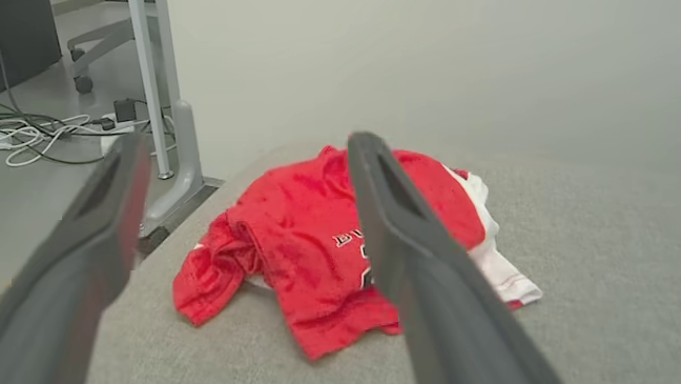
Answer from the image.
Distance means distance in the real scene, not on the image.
Prompt: Measure the straight-line distance from the spot at pixel (14,311) to the spot at pixel (404,275).
Response: The vector from the spot at pixel (14,311) to the spot at pixel (404,275) has a length of 0.054 m.

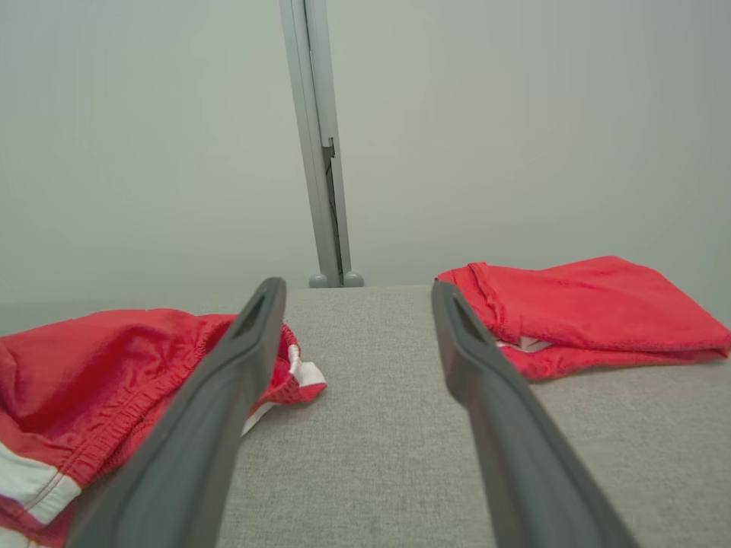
Prompt: Measure the straight-line distance from the spot at pixel (388,342) to the spot at pixel (419,234).
Response: The vector from the spot at pixel (388,342) to the spot at pixel (419,234) has a length of 0.393 m.

